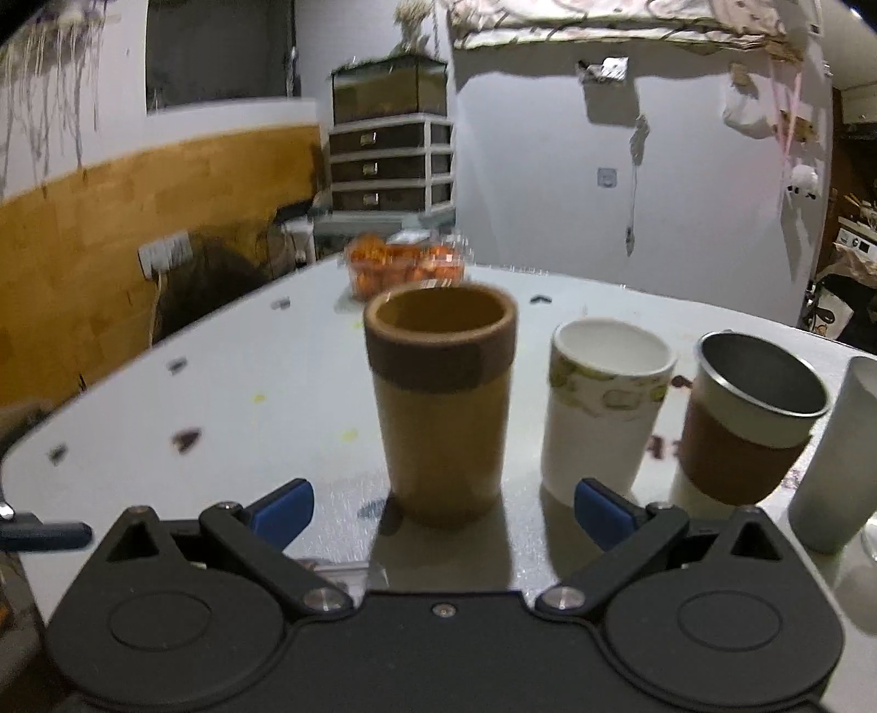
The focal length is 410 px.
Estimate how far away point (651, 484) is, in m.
0.243
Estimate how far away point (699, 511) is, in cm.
19.4
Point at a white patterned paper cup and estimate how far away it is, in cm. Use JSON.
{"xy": [603, 406], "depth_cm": 17.8}
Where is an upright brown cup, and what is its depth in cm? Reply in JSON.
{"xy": [444, 406], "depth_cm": 17.7}
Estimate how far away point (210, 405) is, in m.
0.334
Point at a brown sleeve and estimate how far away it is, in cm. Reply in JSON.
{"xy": [736, 459], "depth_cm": 16.2}
